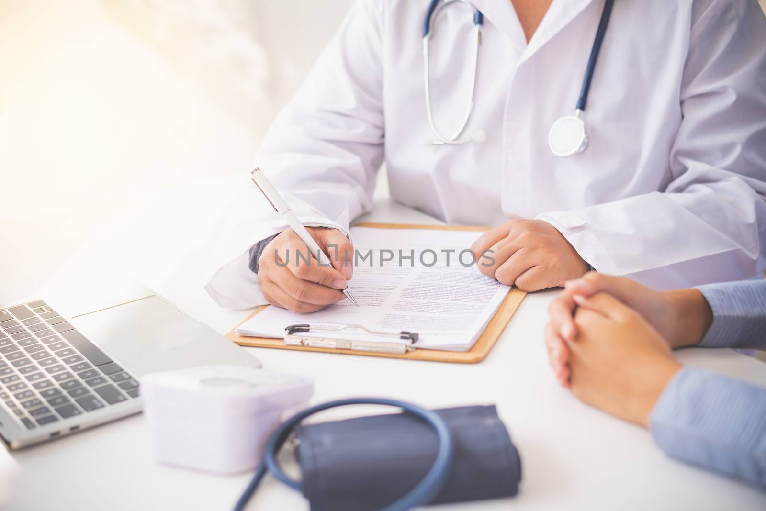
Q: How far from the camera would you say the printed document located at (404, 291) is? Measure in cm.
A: Close to 72.7 cm.
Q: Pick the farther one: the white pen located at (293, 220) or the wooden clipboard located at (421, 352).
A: The white pen is the farther one.
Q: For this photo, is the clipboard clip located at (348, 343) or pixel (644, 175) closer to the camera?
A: The closer one is the clipboard clip located at (348, 343).
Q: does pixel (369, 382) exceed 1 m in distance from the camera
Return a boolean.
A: False
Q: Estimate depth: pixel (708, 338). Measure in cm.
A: About 61.2 cm.
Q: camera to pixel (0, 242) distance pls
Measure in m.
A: Roughly 0.965 m from the viewpoint.
